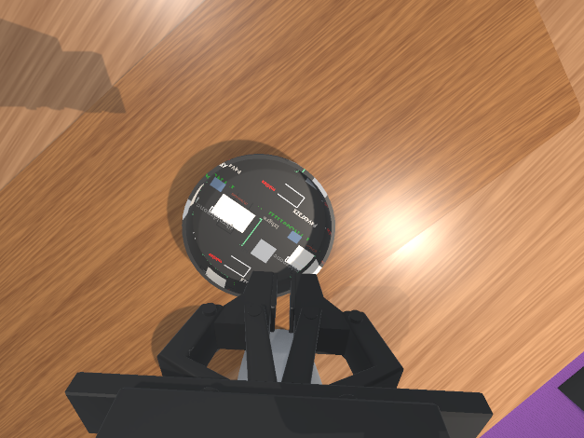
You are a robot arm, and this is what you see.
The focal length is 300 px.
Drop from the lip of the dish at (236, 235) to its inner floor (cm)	2
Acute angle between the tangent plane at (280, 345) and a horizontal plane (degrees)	84
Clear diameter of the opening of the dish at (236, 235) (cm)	13
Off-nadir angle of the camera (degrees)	18
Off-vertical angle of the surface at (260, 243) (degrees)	90
